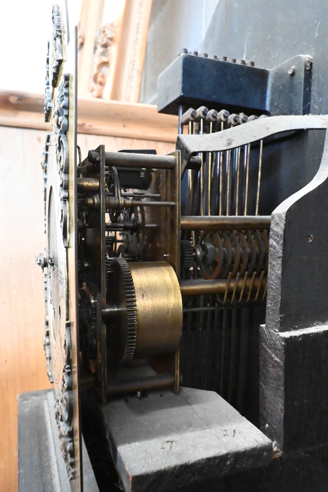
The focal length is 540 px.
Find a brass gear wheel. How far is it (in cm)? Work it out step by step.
Position in the image: (124, 311)
Edge pixels: (119, 257), (124, 361)
Span in pixels = √((124 − 119)² + (361 − 257)²) = 104 px
Actual span ≈ 7.6 cm
Depth = focal length × actual span ÷ span in pixels = 540 × 7.6 ÷ 104 = 39.5 cm
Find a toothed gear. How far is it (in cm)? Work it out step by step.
Position in the image: (128, 304)
Edge pixels: (119, 257), (132, 357)
Span in pixels = √((132 − 119)² + (357 − 257)²) = 101 px
Actual span ≈ 7.1 cm
Depth = focal length × actual span ÷ span in pixels = 540 × 7.1 ÷ 101 = 38.0 cm
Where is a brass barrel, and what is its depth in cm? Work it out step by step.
Position in the image: (156, 308)
Edge pixels: (154, 262), (159, 353)
Span in pixels = √((159 − 154)² + (353 − 262)²) = 91 px
Actual span ≈ 6.6 cm
Depth = focal length × actual span ÷ span in pixels = 540 × 6.6 ÷ 91 = 39.2 cm
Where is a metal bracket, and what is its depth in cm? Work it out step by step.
Position in the image: (235, 86)
Edge pixels: (159, 84), (309, 87)
Span in pixels = √((309 − 159)² + (87 − 84)²) = 150 px
Actual span ≈ 14.6 cm
Depth = focal length × actual span ÷ span in pixels = 540 × 14.6 ÷ 150 = 52.6 cm
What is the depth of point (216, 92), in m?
0.523
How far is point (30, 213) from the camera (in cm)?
68.2
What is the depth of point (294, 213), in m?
0.361
